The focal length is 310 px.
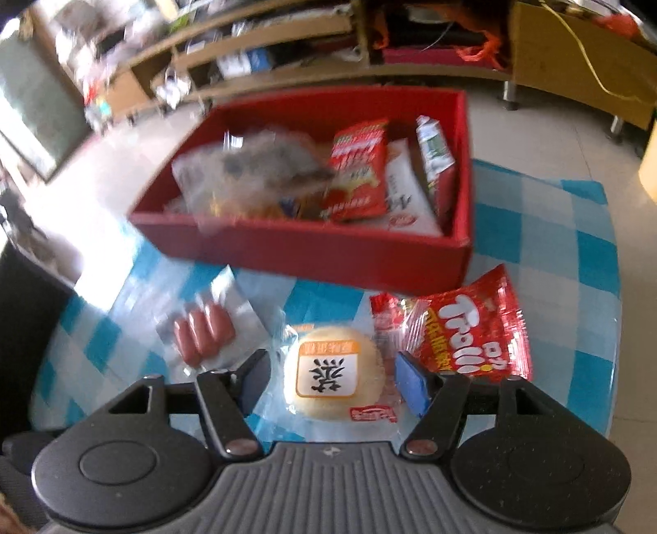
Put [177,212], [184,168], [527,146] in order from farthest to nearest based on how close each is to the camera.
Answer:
[527,146] > [177,212] > [184,168]

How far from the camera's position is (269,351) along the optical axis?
219mm

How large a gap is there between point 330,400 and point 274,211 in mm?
142

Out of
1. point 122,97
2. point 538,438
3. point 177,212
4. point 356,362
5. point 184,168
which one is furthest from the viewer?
point 122,97

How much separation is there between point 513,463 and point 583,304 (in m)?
0.206

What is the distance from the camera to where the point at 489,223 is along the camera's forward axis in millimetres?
228

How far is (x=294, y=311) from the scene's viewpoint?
23.0 centimetres

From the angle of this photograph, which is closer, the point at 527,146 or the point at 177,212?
the point at 177,212

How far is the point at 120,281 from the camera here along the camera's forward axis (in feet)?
0.978

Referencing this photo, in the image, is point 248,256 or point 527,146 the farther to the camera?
point 527,146

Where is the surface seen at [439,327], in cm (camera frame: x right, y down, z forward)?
(6.8, 2.6, 18.1)

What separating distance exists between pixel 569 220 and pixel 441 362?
18.5 centimetres

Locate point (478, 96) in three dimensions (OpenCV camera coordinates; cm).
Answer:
(45.3, -57.6, 72.6)

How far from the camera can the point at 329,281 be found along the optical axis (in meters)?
0.231

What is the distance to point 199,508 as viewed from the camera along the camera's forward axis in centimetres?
3.7

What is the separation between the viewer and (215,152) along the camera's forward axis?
0.224m

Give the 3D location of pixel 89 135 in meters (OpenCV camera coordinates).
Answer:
(-2.025, -1.256, 1.734)

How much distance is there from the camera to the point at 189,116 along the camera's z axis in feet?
3.630

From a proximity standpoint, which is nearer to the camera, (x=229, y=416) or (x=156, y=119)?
(x=229, y=416)

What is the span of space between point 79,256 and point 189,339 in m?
1.087

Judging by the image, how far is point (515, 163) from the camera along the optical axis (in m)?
0.585

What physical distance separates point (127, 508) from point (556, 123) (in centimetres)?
104.4

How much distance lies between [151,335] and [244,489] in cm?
25.9
